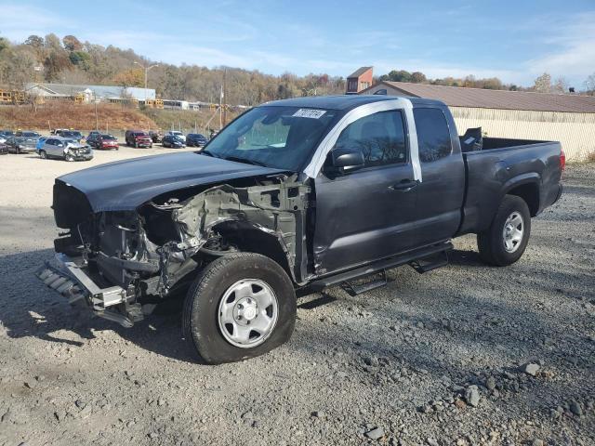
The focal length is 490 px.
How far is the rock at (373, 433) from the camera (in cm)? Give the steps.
Opposite edges: (365, 436), (383, 429)
Actual size: about 10.8 cm
Size in pixels = sqrt((383 - 365)^2 + (436 - 429)^2) = 19 px
Distance from the camera = focal length * actual size / size in pixels = 490 * 10.8 / 19 = 278.5 cm
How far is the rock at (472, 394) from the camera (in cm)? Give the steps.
Opposite edges: (472, 385), (472, 406)
Actual size: about 14.2 cm
Size in pixels = 406 - 385 = 21 px
Distance from the camera = focal length * actual size / size in pixels = 490 * 14.2 / 21 = 331.3 cm
